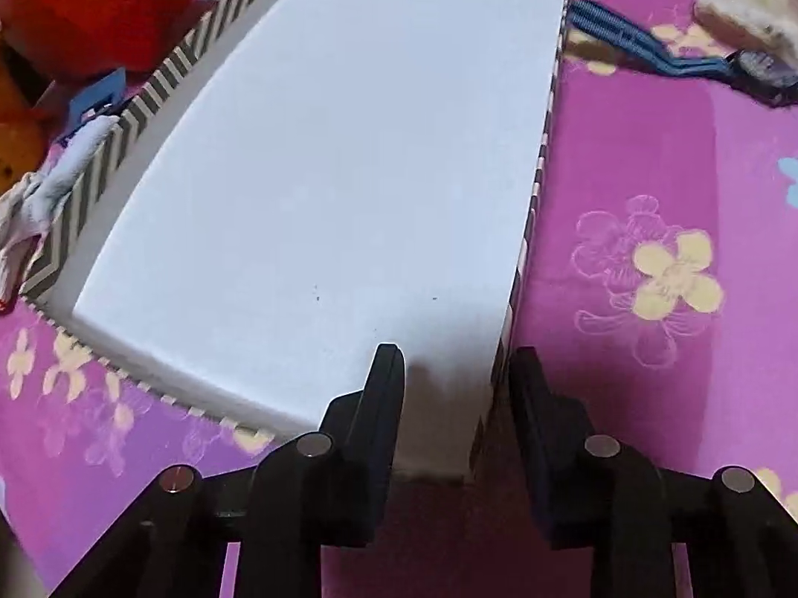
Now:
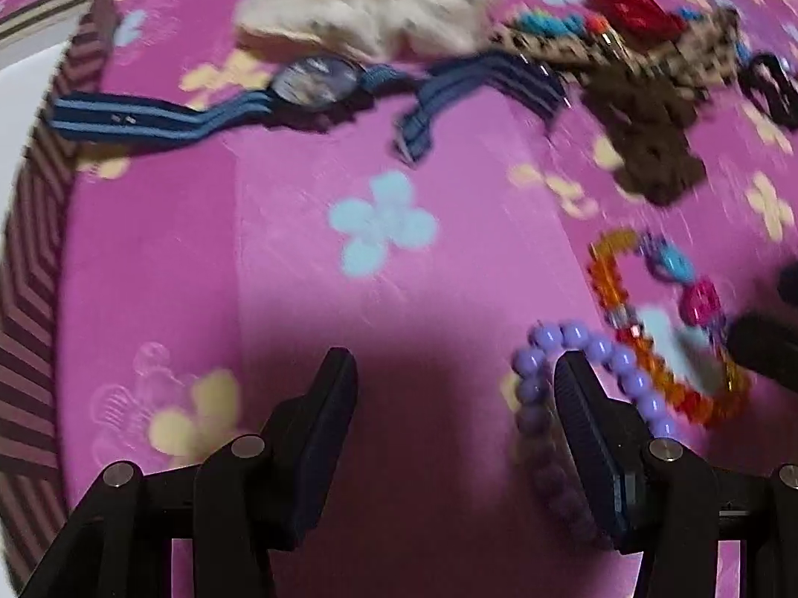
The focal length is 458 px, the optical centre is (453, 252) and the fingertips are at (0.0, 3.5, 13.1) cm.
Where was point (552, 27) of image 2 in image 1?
out of view
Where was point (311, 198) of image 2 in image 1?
[766, 147]
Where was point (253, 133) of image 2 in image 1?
[721, 88]
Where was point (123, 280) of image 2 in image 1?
[620, 146]
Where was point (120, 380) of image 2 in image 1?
[612, 211]
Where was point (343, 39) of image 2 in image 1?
[782, 46]
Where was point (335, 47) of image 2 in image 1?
[775, 49]
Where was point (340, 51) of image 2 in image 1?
[778, 54]
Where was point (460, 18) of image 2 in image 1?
out of view
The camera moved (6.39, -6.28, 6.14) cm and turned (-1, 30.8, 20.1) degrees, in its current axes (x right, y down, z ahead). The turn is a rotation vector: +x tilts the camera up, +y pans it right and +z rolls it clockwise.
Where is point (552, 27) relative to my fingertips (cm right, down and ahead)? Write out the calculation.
In image 1: out of view, so can't triangulate
Depth by eye ≈ 19.4 cm
Right of the camera ≈ 4.7 cm
Down from the camera ≈ -10.6 cm
From the fingertips = (right, down, depth) - fingertips = (4.7, -10.6, 19.4) - (0.0, 3.5, 13.1) = (4.7, -14.1, 6.3) cm
Between the fingers? no
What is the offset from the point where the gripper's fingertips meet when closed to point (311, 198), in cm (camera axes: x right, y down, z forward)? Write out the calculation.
In image 1: (766, 147)
Lens distortion: too large to triangulate
Depth by eye ≈ 15.6 cm
Right of the camera ≈ -5.0 cm
Down from the camera ≈ -1.9 cm
From the fingertips = (right, down, depth) - fingertips = (-5.0, -1.9, 15.6) - (0.0, 3.5, 13.1) = (-5.0, -5.4, 2.5) cm
Between the fingers? no
